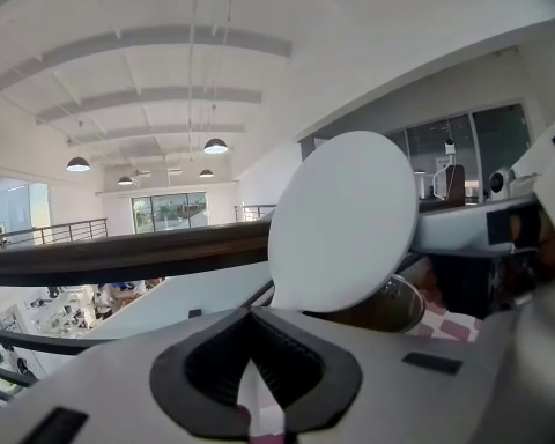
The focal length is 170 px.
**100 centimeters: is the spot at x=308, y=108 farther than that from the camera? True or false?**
True.

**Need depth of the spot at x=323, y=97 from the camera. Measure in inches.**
About 83.4 inches from the camera.

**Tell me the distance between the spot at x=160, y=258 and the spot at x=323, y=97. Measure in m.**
They're about 2.716 meters apart.

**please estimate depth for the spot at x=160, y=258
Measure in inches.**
I'd say 9.3 inches.

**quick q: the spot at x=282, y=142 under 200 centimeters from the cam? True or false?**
False.

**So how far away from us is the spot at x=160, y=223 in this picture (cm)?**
Depth: 512.0 centimeters.

